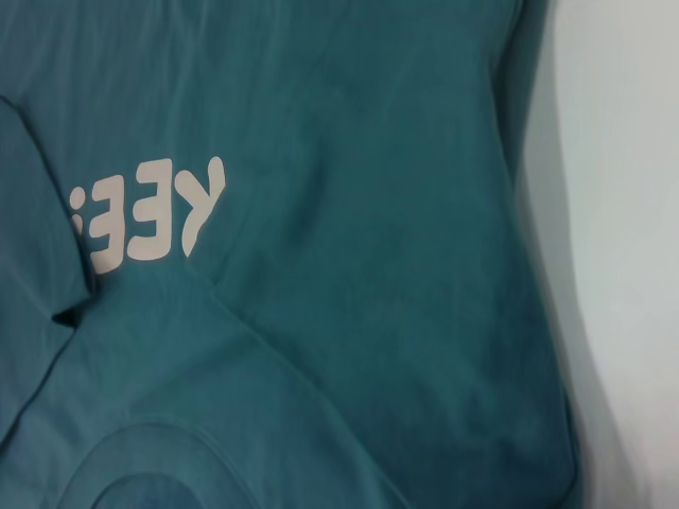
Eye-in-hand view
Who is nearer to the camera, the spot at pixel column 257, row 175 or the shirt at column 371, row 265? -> The shirt at column 371, row 265.
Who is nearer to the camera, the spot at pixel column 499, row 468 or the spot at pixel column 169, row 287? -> The spot at pixel column 499, row 468.
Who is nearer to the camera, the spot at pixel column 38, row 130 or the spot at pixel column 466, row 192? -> The spot at pixel column 466, row 192.
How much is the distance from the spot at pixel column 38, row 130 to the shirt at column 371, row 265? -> Approximately 28.3 centimeters.
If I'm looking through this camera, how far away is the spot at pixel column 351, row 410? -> Approximately 25.3 centimeters.
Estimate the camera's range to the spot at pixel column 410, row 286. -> Approximately 24.4 centimeters.
